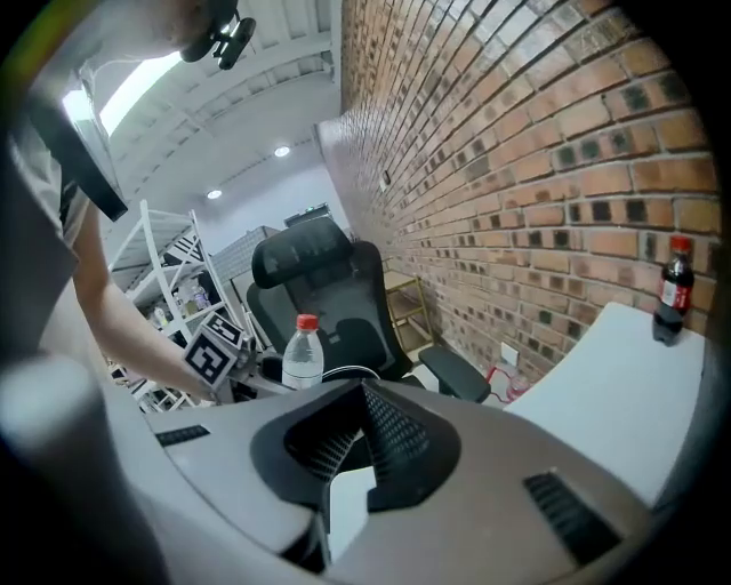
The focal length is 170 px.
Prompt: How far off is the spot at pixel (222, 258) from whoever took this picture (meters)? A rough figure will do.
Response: Around 2.38 meters

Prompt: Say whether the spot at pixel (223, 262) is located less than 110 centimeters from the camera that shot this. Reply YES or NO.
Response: NO

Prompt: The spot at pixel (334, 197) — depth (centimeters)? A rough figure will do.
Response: Around 428 centimeters

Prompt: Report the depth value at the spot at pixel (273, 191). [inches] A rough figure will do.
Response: Around 158 inches

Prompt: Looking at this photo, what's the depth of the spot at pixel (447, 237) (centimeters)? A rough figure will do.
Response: Around 76 centimeters

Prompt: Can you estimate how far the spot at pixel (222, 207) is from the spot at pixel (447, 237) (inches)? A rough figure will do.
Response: Around 227 inches

